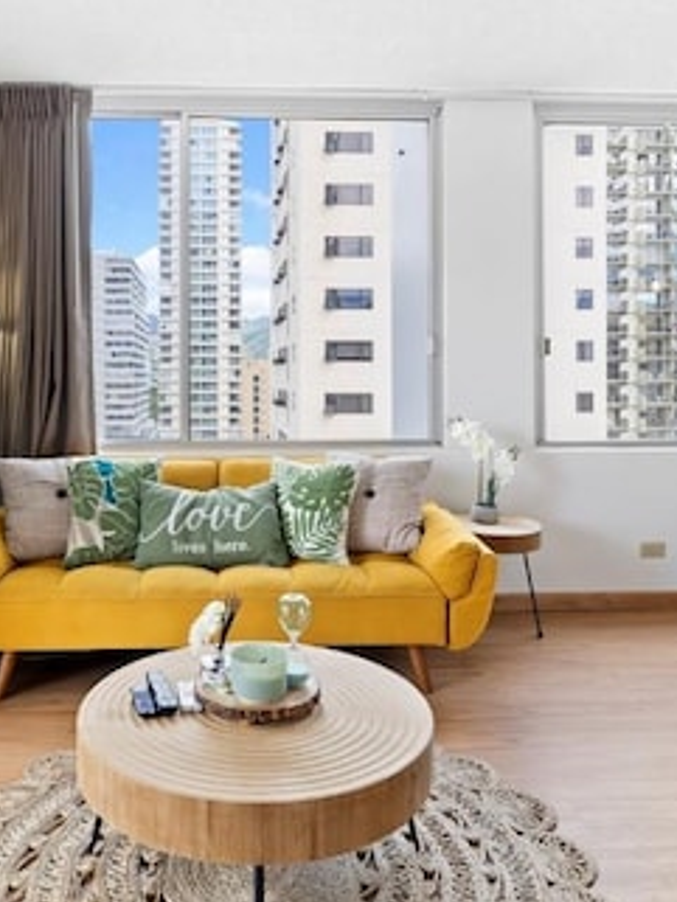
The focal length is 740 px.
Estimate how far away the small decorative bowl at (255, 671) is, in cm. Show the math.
Edge pixels: (224, 672), (287, 672)
True span: about 14.5 cm
Apparent span = 287 - 224 = 63 px
Distance = focal length * true span / apparent span = 740 * 14.5 / 63 = 170.3 cm
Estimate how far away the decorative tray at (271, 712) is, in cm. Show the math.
Edge pixels: (199, 705), (321, 699)
True span: about 28.1 cm
Apparent span = sqrt((321 - 199)^2 + (705 - 699)^2) = 122 px
Distance = focal length * true span / apparent span = 740 * 28.1 / 122 = 170.4 cm
